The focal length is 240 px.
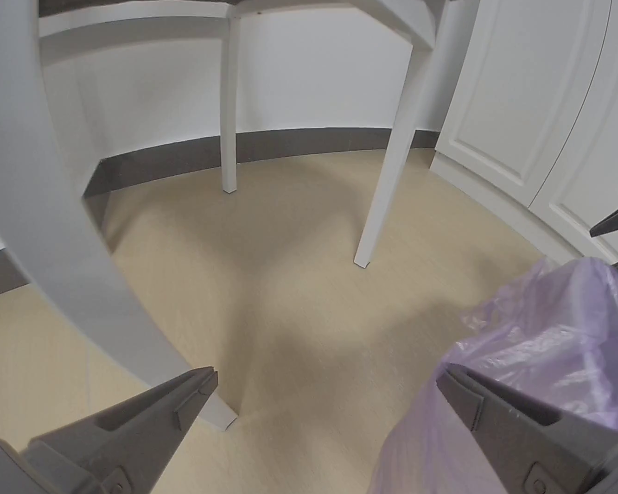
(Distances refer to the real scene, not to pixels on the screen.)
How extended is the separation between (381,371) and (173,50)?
765 millimetres

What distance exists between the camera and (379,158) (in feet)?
2.84

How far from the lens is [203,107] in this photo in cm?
55.0

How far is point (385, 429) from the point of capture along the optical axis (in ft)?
0.79

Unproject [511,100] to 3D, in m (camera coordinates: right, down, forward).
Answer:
(0.586, -0.437, 0.498)

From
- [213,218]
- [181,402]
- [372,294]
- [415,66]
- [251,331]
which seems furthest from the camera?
[213,218]

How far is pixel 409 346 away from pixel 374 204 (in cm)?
22.2

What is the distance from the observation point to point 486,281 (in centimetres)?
44.1

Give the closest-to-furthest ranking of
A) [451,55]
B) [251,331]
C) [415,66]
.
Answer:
[415,66] → [251,331] → [451,55]

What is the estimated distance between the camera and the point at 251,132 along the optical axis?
65.9cm

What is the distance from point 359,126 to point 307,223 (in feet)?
1.78

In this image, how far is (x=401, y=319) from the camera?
0.36 metres

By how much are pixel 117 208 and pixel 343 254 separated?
21.24 inches

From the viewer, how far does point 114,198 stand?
51.8cm

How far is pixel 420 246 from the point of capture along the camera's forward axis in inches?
19.74

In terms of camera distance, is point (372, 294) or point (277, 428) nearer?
point (277, 428)

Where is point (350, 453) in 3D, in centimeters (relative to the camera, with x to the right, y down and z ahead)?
(4.4, 23.6, 21.9)

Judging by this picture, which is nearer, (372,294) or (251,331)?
(251,331)

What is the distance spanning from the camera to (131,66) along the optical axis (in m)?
0.40

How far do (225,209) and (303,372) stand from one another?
38.4 cm

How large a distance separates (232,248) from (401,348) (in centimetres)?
33.5

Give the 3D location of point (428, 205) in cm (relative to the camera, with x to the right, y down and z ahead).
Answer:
(34.2, -12.1, 64.2)

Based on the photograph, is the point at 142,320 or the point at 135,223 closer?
the point at 142,320
